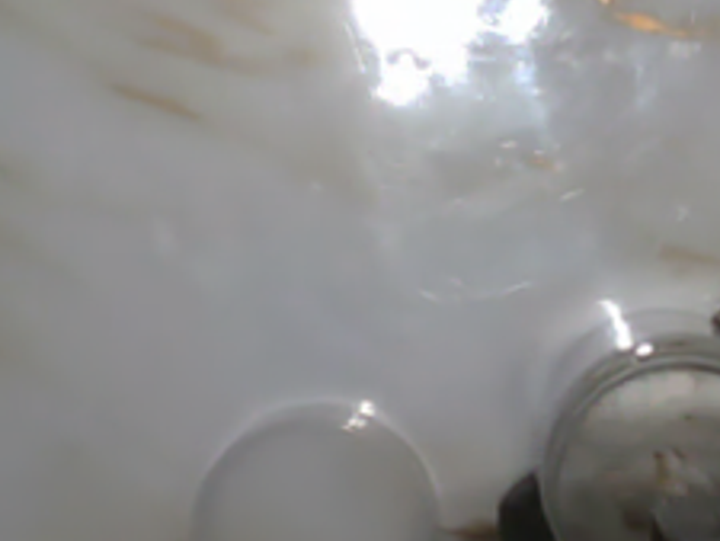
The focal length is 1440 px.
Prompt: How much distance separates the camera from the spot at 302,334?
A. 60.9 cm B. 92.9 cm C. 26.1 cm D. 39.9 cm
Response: D

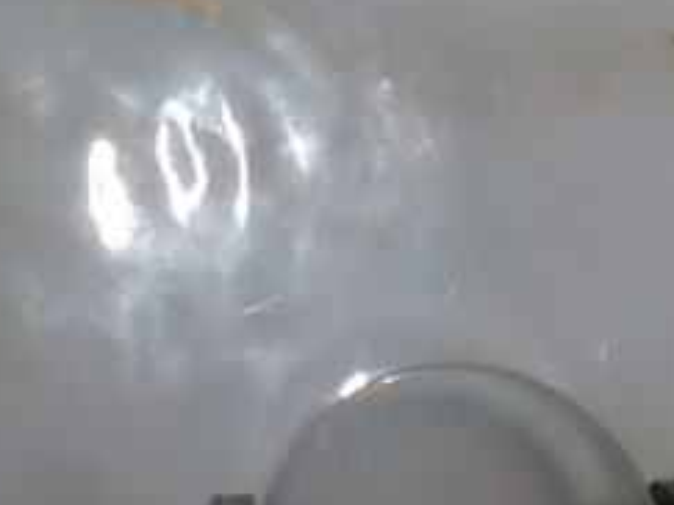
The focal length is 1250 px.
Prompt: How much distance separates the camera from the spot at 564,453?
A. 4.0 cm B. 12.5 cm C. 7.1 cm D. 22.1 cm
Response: D

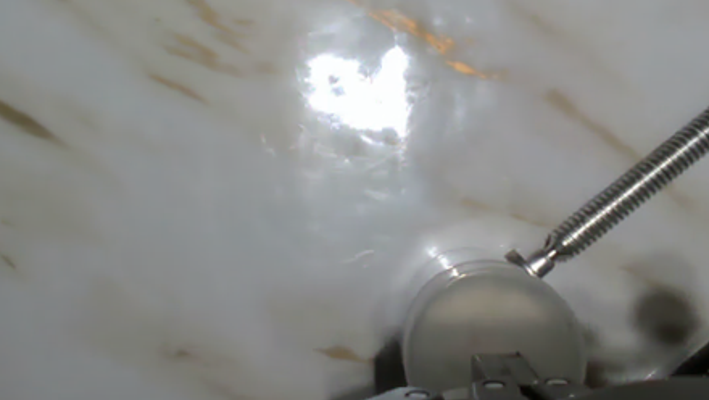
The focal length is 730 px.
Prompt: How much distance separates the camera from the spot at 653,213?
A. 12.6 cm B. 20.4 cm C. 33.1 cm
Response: C

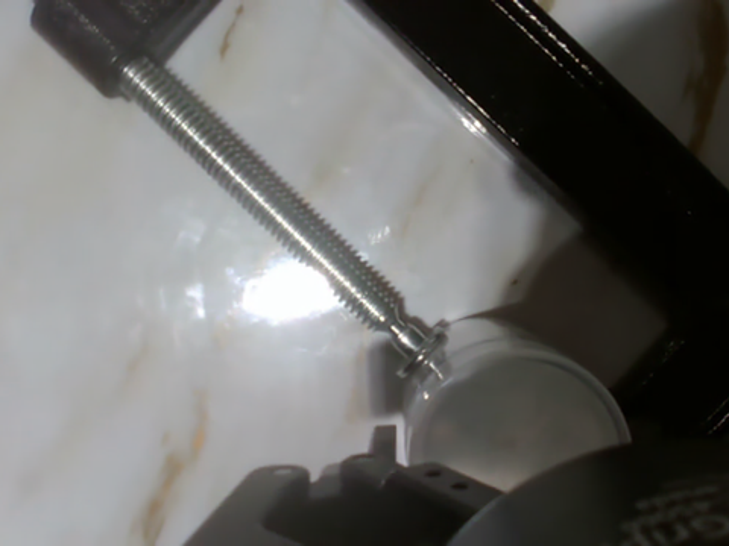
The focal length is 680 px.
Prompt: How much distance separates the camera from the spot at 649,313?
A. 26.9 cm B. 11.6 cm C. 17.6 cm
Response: A

